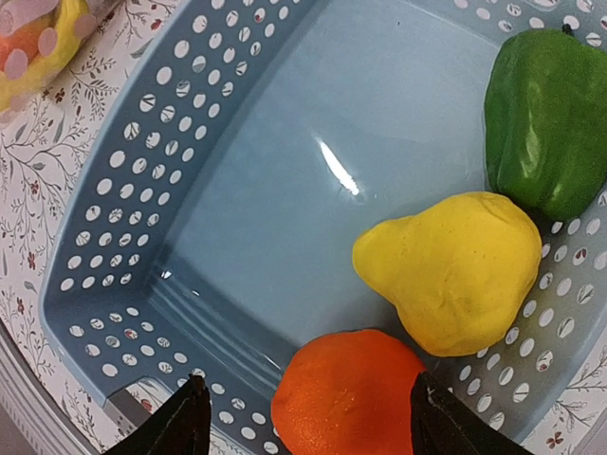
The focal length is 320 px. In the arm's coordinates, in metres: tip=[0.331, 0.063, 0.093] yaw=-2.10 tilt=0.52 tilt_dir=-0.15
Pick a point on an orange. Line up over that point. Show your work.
Orange: at (346, 398)
Spot straight below the gripper: (324, 357)
Offset right in the image ≈ 0.010 m
Offset up in the image ≈ -0.014 m
Image right, in the arm's axes = (cos(yaw), sin(yaw)) = (cos(-2.10), sin(-2.10)) = (-0.505, -0.863)
Image up, in the arm's axes = (-sin(yaw), cos(yaw)) = (0.863, -0.505)
Move = offset right × image right + offset up × image up = 0.010 × (-0.505, -0.863) + (-0.014) × (0.863, -0.505) = (-0.017, -0.002) m
New position = tip + move = (0.331, 0.063) + (-0.017, -0.002) = (0.314, 0.061) m
Distance to move = √((-0.017)² + (-0.002)²) = 0.017 m
Lined up before moving (within 0.02 m)? 0.017 < 0.02, so yes
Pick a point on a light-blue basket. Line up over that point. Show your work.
Light-blue basket: at (285, 190)
Spot straight below the gripper: (324, 357)
Offset right in the image ≈ -0.030 m
Offset up in the image ≈ 0.076 m
Image right, in the arm's axes = (cos(yaw), sin(yaw)) = (cos(-2.10), sin(-2.10)) = (-0.505, -0.863)
Image up, in the arm's axes = (-sin(yaw), cos(yaw)) = (0.863, -0.505)
Move = offset right × image right + offset up × image up = -0.030 × (-0.505, -0.863) + 0.076 × (0.863, -0.505) = (0.081, -0.012) m
New position = tip + move = (0.331, 0.063) + (0.081, -0.012) = (0.412, 0.051) m
Distance to move = √(0.081² + (-0.012)²) = 0.082 m
Lined up before moving (within 0.02 m)? 0.082 ≥ 0.02, so no
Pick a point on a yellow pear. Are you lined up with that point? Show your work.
Yellow pear: at (455, 275)
Spot straight below the gripper: (324, 357)
Offset right in the image ≈ 0.050 m
Offset up in the image ≈ 0.033 m
Image right, in the arm's axes = (cos(yaw), sin(yaw)) = (cos(-2.10), sin(-2.10)) = (-0.505, -0.863)
Image up, in the arm's axes = (-sin(yaw), cos(yaw)) = (0.863, -0.505)
Move = offset right × image right + offset up × image up = 0.050 × (-0.505, -0.863) + 0.033 × (0.863, -0.505) = (0.003, -0.060) m
New position = tip + move = (0.331, 0.063) + (0.003, -0.060) = (0.334, 0.003) m
Distance to move = √(0.003² + (-0.060)²) = 0.060 m
Lined up (within 0.02 m)? 0.060 ≥ 0.02, so no
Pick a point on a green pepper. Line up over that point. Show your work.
Green pepper: at (550, 123)
Spot straight below the gripper: (324, 357)
Offset right in the image ≈ 0.098 m
Offset up in the image ≈ 0.091 m
Image right, in the arm's axes = (cos(yaw), sin(yaw)) = (cos(-2.10), sin(-2.10)) = (-0.505, -0.863)
Image up, in the arm's axes = (-sin(yaw), cos(yaw)) = (0.863, -0.505)
Move = offset right × image right + offset up × image up = 0.098 × (-0.505, -0.863) + 0.091 × (0.863, -0.505) = (0.029, -0.131) m
New position = tip + move = (0.331, 0.063) + (0.029, -0.131) = (0.360, -0.068) m
Distance to move = √(0.029² + (-0.131)²) = 0.134 m
Lined up before moving (within 0.02 m)? 0.134 ≥ 0.02, so no
